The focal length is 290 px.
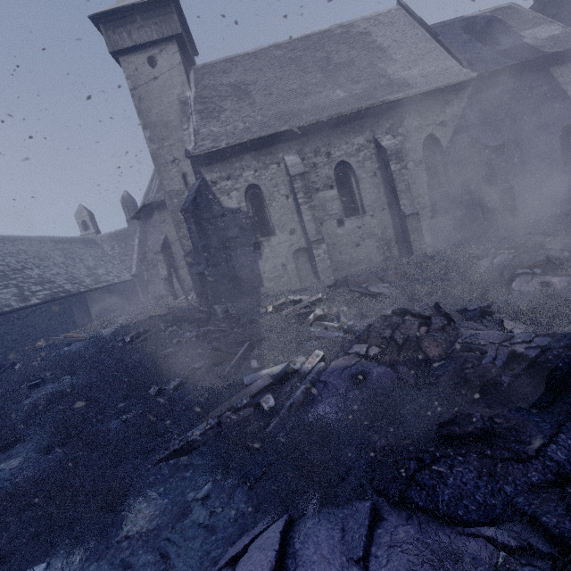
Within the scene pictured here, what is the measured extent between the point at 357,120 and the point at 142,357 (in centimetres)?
1314

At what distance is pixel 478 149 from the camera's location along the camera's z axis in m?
12.9

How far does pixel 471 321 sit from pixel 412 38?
17.0m

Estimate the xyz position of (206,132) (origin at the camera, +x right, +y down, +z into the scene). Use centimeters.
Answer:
(-372, -722, 1347)

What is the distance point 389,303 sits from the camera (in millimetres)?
7379

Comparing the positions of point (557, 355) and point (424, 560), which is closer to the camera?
point (424, 560)

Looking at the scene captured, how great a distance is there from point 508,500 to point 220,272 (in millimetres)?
12379

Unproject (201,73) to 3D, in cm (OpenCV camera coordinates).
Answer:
(-469, -1179, 1588)

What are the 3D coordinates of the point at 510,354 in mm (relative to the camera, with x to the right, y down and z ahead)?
(2709, 832, 3434)

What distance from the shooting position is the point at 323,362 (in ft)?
14.8

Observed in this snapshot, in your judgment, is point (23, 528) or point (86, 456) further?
point (86, 456)

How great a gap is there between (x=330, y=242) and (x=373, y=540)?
12.5 metres

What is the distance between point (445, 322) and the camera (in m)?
4.35

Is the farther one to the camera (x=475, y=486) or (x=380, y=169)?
(x=380, y=169)

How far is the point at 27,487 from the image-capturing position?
3.44 metres

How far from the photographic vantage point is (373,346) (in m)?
4.43

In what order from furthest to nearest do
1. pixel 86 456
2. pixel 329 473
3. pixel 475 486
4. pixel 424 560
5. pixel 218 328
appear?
pixel 218 328 > pixel 86 456 > pixel 329 473 > pixel 475 486 > pixel 424 560

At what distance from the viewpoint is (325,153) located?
13.3m

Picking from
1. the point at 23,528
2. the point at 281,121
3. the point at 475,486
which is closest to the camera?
the point at 475,486

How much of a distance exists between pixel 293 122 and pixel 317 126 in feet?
3.84

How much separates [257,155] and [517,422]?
43.5ft

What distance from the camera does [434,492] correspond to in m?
2.19

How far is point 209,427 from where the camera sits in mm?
3912
